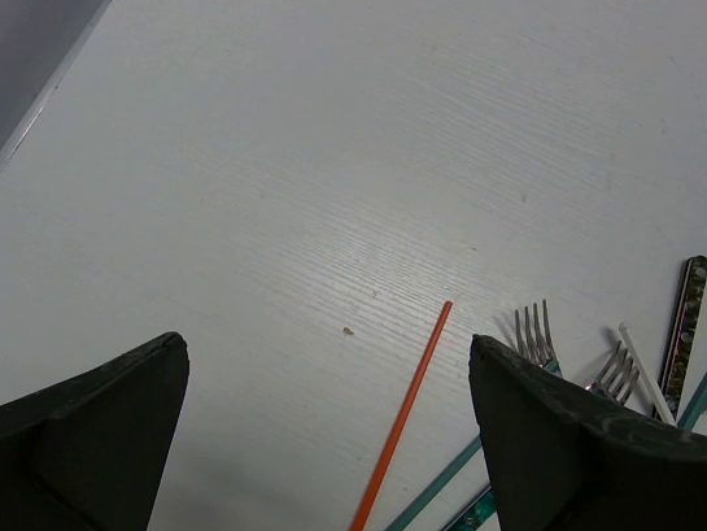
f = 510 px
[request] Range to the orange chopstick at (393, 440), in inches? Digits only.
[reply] 12.3
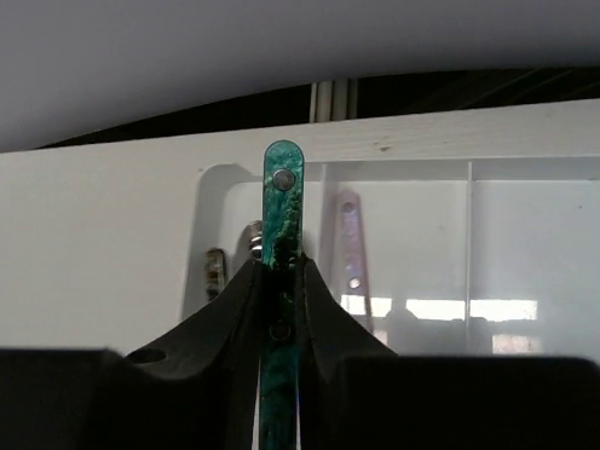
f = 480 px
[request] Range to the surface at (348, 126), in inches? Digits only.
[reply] 12.2
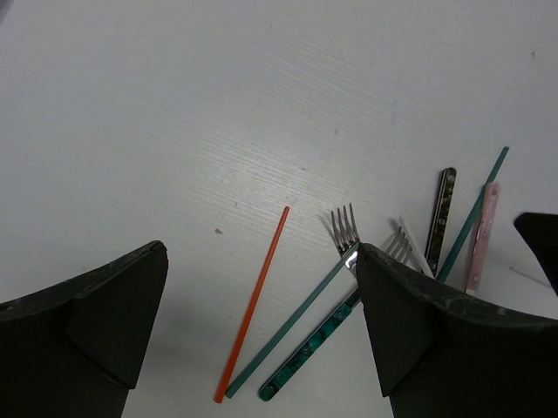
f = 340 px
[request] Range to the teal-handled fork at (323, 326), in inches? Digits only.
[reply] 12.5
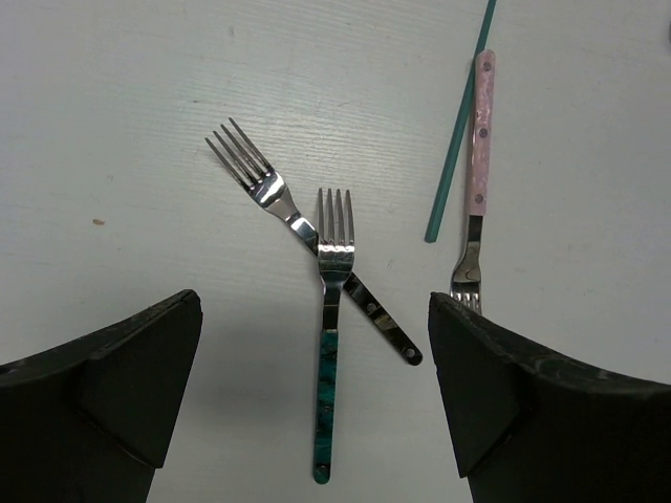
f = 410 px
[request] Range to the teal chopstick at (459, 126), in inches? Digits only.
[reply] 11.6
